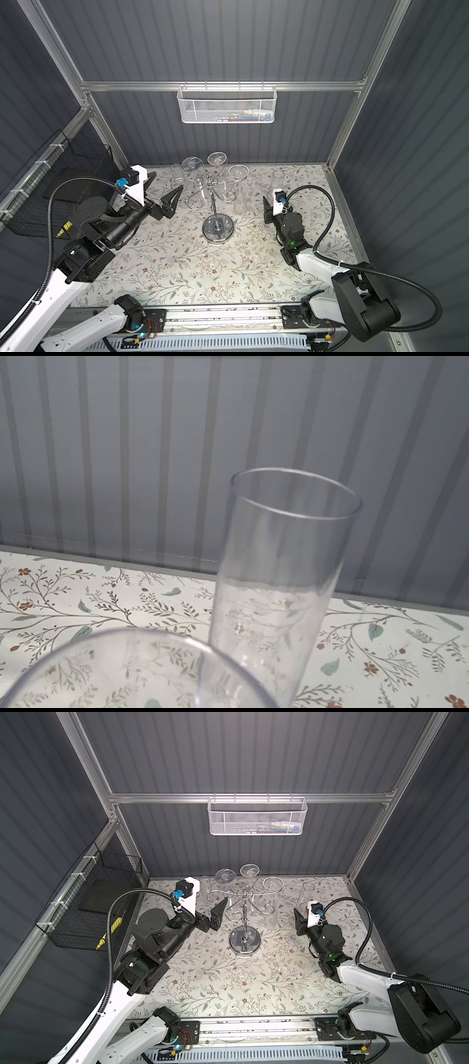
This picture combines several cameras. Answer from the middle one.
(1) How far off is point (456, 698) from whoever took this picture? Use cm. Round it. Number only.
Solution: 41
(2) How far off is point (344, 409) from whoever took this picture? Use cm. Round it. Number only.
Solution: 46
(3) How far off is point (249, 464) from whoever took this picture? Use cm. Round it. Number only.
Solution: 49
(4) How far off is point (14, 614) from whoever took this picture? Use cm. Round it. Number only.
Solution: 38
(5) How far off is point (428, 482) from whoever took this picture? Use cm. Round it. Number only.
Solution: 50
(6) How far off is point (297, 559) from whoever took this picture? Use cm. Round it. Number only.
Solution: 14
